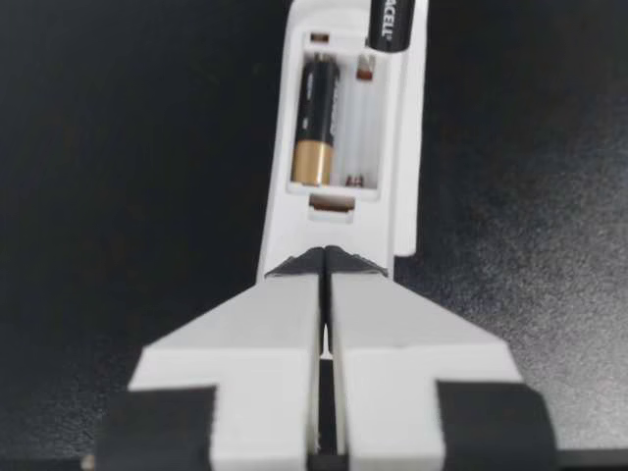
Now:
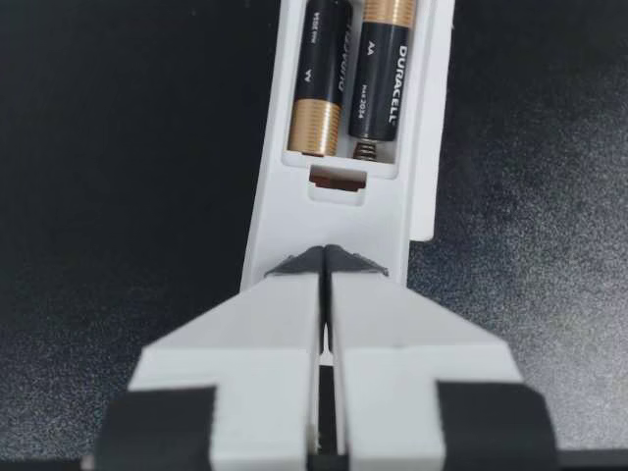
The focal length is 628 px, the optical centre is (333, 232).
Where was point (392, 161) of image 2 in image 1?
[376, 187]
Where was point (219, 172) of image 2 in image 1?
[236, 204]
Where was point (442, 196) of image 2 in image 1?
[421, 218]
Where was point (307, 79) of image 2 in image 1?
[305, 127]
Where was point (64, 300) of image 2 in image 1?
[111, 314]
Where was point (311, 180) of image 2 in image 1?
[310, 205]
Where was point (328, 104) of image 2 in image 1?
[322, 145]
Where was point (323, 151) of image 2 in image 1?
[319, 181]
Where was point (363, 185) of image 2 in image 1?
[352, 208]
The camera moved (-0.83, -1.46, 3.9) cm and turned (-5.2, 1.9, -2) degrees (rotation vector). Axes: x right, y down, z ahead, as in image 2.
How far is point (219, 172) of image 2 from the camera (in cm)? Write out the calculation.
Same point in image 1: (236, 204)
Lens distortion: small
Without the rotation = (236, 204) rotated by (5.2, -1.9, 2) degrees = (216, 142)
Disparity in y = 142 - 172 = -30 px
Pixels from centre = 142 - 232 = -90 px
Depth = (focal length · move down - pixels from centre · move ahead) / disparity = (628 · (-1.46) - (-90) · 3.9) / (-30) = (-916.88 - (-351)) / (-30) = -565.88 / (-30) = 18.9 cm
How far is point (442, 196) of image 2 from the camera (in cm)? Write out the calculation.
Same point in image 1: (421, 218)
Lens distortion: small
Without the rotation = (421, 218) rotated by (5.2, -1.9, 2) degrees = (402, 164)
Disparity in x = 402 - 442 = -40 px
Pixels from centre = 402 - 333 = 69 px
Depth = (focal length · move right - pixels from centre · move ahead) / disparity = (628 · (-0.83) - 69 · 3.9) / (-40) = (-521.24 - 269.1) / (-40) = -790.34 / (-40) = 19.8 cm
